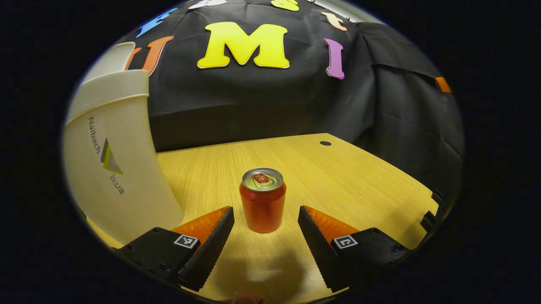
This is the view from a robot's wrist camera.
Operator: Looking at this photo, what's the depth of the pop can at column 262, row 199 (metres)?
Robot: 0.149m
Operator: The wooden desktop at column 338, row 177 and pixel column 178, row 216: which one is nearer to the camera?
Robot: pixel column 178, row 216
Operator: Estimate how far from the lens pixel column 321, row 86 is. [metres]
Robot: 0.515m
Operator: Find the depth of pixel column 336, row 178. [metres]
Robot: 0.324m
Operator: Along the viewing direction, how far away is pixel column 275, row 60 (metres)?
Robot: 0.395m
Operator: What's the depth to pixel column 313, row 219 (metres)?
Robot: 0.112m
